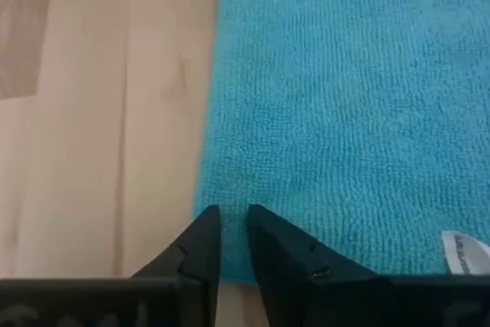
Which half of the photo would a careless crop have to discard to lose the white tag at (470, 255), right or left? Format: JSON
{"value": "right"}
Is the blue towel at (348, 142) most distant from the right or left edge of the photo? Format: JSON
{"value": "left"}
